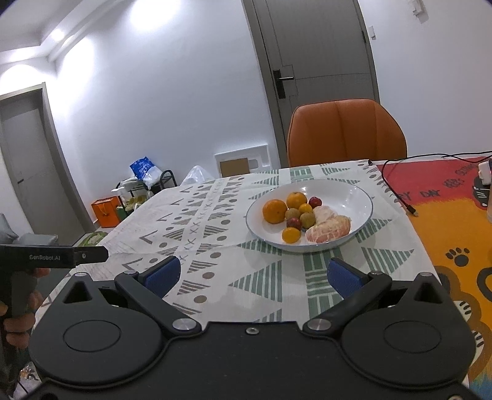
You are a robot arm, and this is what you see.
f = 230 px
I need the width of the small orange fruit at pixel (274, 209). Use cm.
3.9

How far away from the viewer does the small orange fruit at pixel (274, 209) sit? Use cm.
38.6

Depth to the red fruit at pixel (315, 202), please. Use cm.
39.7

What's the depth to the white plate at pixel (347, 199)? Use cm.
37.7

